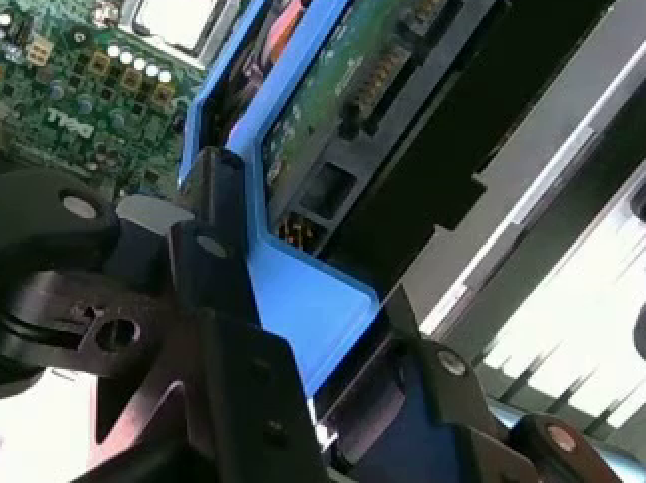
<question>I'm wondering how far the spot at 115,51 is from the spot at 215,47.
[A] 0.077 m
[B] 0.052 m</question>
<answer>[B]</answer>
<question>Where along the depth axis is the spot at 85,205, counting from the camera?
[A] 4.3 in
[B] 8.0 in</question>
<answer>[A]</answer>
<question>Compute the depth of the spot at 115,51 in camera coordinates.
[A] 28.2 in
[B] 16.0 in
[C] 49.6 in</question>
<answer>[B]</answer>
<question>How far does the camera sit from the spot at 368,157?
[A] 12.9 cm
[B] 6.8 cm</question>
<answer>[A]</answer>
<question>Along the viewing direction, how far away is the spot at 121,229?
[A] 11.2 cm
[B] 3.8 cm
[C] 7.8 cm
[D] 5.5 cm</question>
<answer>[A]</answer>
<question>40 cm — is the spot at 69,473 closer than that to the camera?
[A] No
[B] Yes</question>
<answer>[A]</answer>
